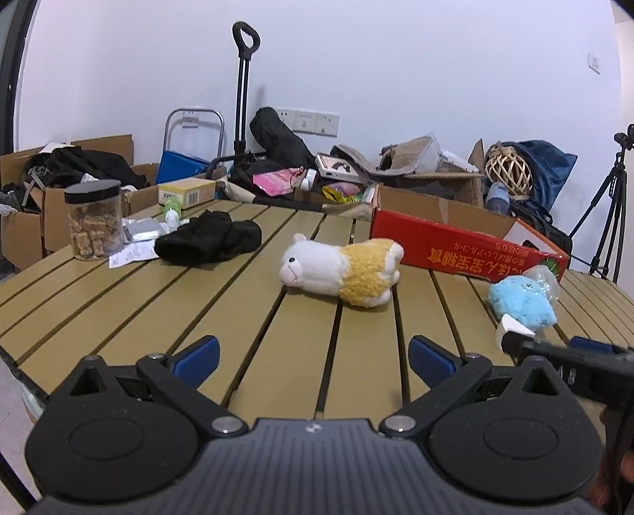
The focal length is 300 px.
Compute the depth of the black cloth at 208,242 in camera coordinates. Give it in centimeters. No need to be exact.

32 cm

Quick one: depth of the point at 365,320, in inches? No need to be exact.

11 in

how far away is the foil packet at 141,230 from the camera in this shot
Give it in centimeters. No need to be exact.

40 cm

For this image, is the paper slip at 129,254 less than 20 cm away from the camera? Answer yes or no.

No

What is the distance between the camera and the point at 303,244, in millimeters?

305 mm

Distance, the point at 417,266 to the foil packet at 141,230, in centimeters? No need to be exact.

42 cm

